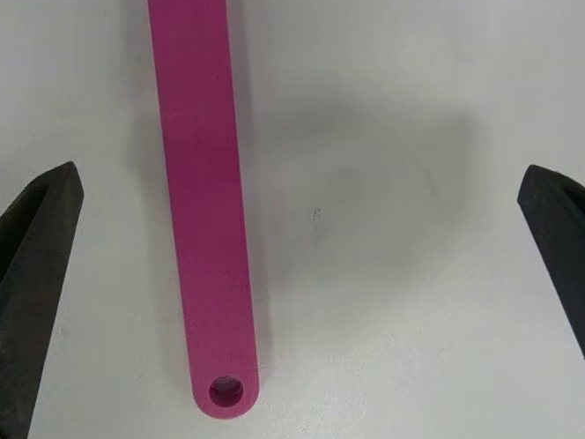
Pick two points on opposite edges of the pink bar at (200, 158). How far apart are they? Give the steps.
True span ≈ 1.8 cm
Edges: (165, 161), (239, 155)
Span in pixels = √((239 − 165)² + (161 − 155)²) = 74 px
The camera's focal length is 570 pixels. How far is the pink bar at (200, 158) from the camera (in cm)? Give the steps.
Depth = focal length × true span / span in pixels = 570 × 1.8 / 74 = 13.9 cm
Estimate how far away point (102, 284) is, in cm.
14.8
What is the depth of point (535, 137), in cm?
15.4
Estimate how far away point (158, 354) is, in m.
0.154
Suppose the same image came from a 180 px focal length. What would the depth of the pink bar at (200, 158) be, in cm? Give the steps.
Depth = focal length × true span / span in pixels = 180 × 1.8 / 74 = 4.4 cm
